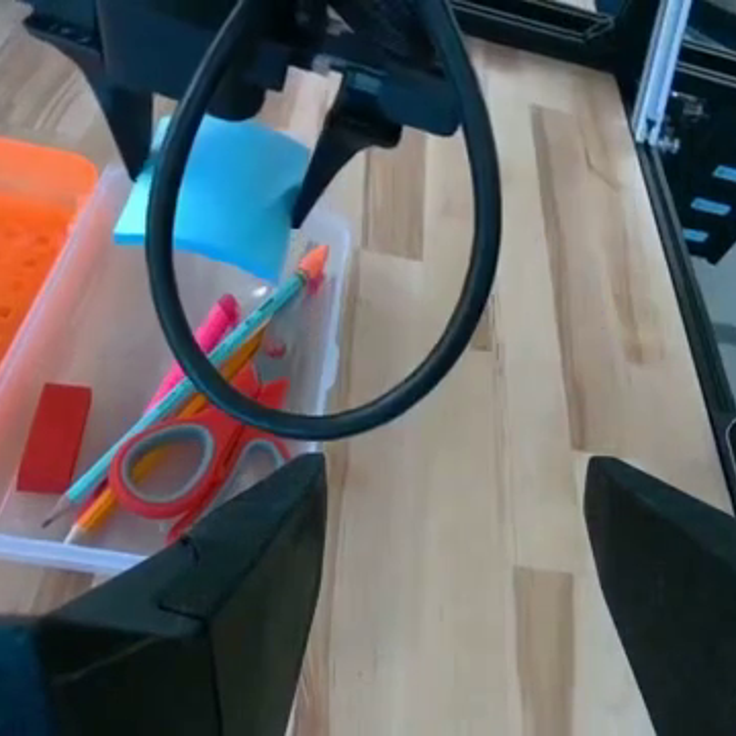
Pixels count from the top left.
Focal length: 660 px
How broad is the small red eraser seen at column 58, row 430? 22 mm
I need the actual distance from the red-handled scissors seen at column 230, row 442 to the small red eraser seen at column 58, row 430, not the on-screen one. 74 mm
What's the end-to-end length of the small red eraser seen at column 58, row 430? 49 mm
